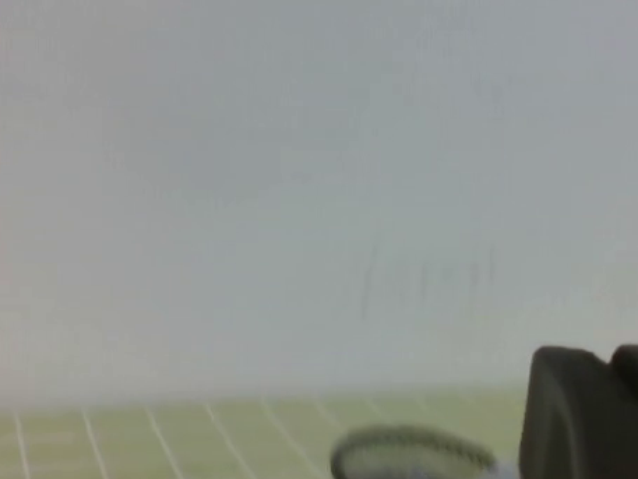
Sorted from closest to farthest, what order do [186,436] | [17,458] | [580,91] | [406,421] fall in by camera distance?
[17,458] → [186,436] → [406,421] → [580,91]

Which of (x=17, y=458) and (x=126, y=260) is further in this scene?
(x=126, y=260)

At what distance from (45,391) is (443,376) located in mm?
341

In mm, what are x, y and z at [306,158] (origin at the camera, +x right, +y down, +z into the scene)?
(-10, -63, 656)

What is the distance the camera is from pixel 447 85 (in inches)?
26.86

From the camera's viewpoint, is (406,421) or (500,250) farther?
(500,250)

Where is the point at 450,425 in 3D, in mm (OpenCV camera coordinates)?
(101, 144, 667)

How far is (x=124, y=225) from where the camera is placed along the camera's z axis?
61.9 centimetres

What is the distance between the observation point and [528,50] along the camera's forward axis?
2.291ft

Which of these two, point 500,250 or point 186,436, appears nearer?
point 186,436

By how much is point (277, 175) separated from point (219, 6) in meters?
0.13

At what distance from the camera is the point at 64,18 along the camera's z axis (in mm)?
564

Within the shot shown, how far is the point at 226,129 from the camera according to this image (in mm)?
626

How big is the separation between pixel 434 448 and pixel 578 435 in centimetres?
36.8

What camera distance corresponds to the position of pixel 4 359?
615mm

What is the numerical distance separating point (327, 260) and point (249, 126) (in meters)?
0.13

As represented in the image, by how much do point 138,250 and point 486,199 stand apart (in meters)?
0.30

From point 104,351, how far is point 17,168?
0.15m

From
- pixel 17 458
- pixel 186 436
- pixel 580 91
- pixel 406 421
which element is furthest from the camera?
pixel 580 91

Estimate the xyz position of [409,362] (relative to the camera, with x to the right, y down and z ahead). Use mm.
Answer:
(79, 107, 747)

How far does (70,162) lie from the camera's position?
23.30 inches

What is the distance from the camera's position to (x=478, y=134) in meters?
0.70

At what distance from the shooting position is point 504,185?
728 millimetres
